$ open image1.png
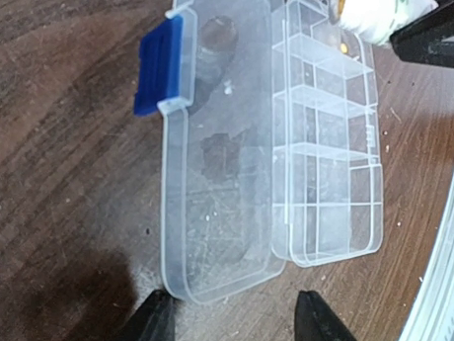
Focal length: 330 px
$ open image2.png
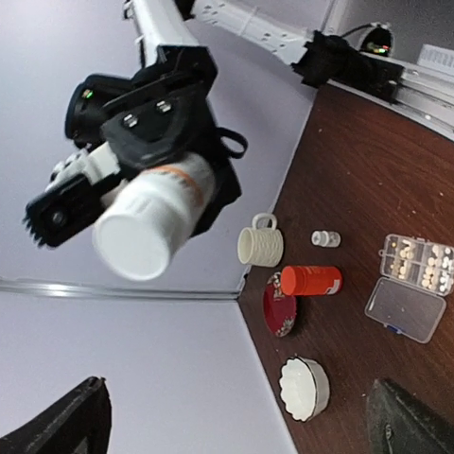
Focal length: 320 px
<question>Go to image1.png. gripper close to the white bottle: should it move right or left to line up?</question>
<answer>right</answer>
